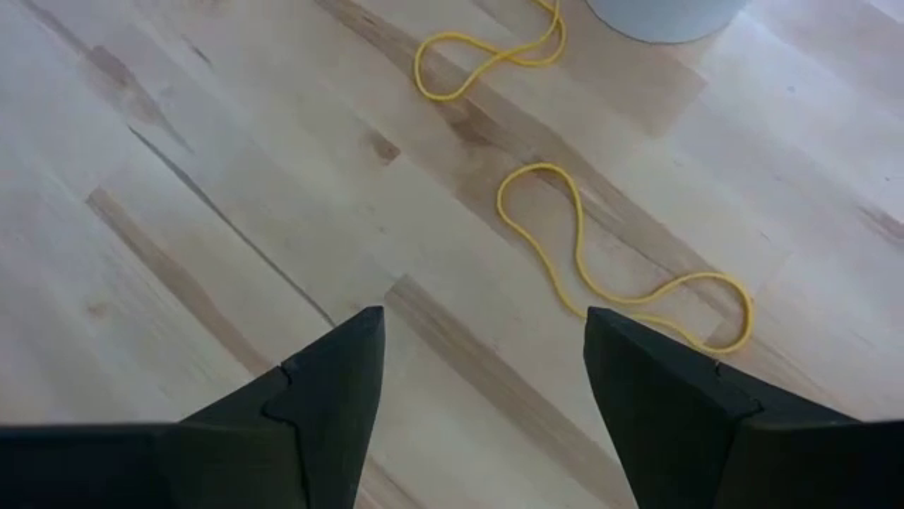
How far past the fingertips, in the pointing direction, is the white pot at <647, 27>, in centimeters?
15.6
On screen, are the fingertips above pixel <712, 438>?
yes
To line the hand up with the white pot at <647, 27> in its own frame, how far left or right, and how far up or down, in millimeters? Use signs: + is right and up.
(87, 81)
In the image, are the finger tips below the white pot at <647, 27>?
yes
